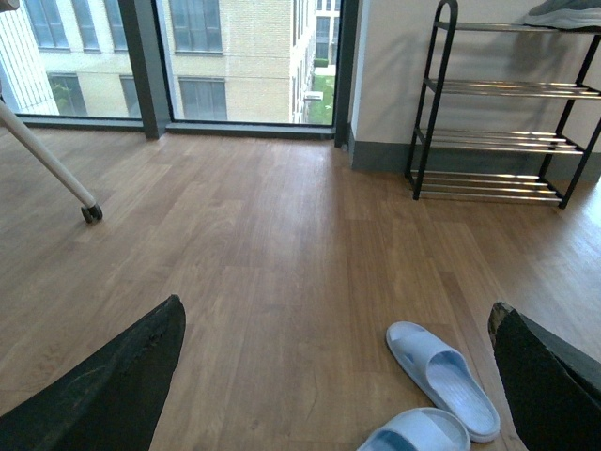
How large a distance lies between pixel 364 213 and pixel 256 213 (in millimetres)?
321

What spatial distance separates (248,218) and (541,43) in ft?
3.439

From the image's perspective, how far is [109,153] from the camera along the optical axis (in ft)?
5.018

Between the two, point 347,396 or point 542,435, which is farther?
point 347,396

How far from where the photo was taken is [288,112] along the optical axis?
1823 millimetres

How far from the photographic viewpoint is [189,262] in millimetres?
909

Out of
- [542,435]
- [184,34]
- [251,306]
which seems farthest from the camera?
[184,34]

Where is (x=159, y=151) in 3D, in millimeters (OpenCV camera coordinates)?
(-588, -330, 1557)

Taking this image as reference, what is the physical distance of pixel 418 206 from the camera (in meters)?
1.164

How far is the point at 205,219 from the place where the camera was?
1.085 meters

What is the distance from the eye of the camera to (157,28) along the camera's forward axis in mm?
1633

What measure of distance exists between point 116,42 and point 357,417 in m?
1.875

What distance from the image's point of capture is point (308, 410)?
0.598 metres

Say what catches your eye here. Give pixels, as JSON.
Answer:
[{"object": "brick building", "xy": [264, 48]}]

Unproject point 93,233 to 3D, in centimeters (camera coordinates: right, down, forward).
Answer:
(-56.4, 0.7, 101.6)

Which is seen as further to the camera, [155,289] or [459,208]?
[459,208]

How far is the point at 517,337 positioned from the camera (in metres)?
0.086

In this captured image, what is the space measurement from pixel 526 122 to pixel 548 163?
0.177 meters
